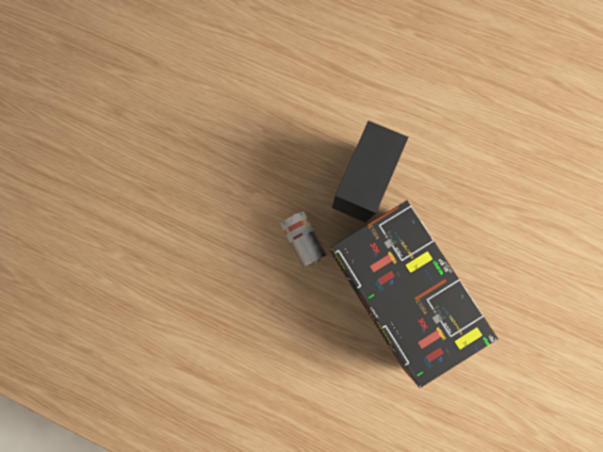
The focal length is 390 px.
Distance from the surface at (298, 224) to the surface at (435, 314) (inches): 7.1 inches
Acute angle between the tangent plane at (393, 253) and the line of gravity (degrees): 90 deg
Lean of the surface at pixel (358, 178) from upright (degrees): 90 deg
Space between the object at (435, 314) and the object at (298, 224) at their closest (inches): 0.2 inches
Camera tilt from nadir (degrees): 7 deg
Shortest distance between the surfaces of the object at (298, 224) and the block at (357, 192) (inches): 1.4 inches
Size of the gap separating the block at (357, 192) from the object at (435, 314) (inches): 0.2 inches
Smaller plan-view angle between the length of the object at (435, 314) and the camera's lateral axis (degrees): 59 deg
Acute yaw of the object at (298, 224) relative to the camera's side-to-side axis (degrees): 62 deg
